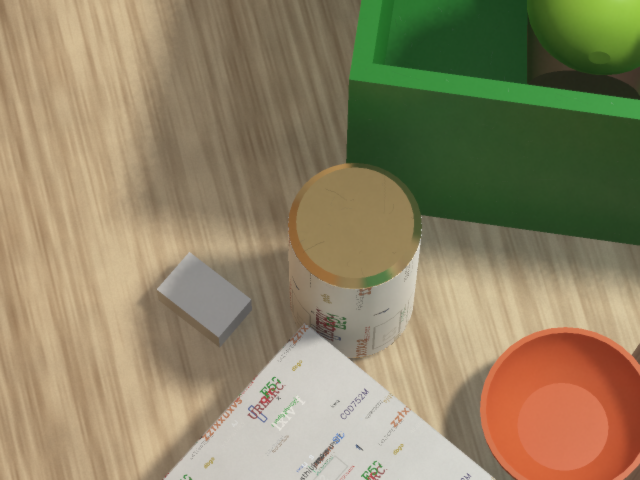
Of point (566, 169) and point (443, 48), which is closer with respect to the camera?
point (566, 169)

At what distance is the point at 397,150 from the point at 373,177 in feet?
0.150

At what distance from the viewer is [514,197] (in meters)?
1.366

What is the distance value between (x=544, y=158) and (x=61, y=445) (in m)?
0.295

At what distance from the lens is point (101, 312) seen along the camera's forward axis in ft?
4.567

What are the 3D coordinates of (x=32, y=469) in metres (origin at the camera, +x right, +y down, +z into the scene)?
(-0.150, 0.120, 1.362)

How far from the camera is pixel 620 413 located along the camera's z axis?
1365mm

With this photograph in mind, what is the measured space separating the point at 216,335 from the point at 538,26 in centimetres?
23.5

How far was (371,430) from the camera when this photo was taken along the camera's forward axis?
1318 millimetres

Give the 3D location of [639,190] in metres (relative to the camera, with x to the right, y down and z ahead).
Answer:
(0.163, -0.025, 1.331)

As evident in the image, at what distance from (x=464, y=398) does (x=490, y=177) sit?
0.121m

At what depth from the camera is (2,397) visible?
137.6 centimetres

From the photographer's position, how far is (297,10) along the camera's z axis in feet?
4.766

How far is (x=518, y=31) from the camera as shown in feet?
4.742

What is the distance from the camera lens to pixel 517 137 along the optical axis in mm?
1290

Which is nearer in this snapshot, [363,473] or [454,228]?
[363,473]

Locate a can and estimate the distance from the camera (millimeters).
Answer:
(354,257), 1274 millimeters

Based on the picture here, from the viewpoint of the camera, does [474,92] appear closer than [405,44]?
Yes
